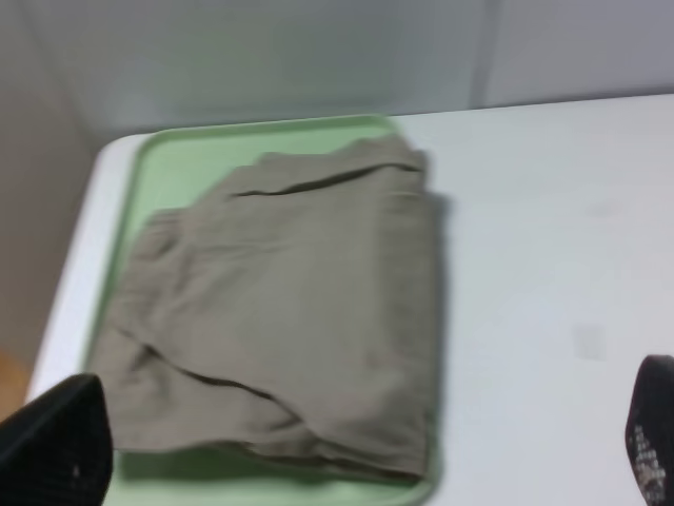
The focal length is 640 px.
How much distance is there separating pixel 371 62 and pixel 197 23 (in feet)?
0.527

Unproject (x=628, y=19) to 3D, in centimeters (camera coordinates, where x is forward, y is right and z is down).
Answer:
(56.4, 25.0, -20.8)

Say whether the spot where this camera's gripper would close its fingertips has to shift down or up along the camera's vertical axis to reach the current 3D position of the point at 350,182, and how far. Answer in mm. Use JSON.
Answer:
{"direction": "up", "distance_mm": 91}

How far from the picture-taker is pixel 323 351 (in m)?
0.426

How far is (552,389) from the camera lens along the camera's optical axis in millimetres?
462

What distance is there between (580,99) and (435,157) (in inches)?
6.51

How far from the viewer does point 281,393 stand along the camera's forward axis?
401 millimetres

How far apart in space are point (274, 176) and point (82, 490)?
44.9 centimetres

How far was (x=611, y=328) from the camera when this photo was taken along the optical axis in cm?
48.7

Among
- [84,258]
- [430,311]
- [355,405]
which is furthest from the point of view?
[84,258]

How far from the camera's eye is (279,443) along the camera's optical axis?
0.389m

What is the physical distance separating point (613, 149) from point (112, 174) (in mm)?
469

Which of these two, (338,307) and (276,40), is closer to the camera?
(338,307)

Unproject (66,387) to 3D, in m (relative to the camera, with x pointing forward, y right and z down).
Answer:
(0.114, -0.049, 0.023)

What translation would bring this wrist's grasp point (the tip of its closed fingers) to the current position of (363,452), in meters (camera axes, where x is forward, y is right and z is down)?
(0.277, 0.010, 0.092)

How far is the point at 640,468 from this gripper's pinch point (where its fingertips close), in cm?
5.2

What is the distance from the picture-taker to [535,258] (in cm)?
52.8

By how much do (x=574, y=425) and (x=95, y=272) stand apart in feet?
1.299

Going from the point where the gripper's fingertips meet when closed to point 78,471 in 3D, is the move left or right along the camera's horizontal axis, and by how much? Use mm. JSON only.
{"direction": "left", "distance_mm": 49}

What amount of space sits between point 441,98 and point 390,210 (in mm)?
205

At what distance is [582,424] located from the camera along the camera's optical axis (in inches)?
17.55

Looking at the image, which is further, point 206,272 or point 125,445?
point 206,272

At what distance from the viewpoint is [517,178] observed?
0.580 meters

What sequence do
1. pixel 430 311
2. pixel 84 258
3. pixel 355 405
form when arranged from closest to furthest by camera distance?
pixel 355 405 → pixel 430 311 → pixel 84 258

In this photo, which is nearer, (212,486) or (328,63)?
(212,486)

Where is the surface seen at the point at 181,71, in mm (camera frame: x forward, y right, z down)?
(612, -153, -177)

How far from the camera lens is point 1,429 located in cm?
10.0
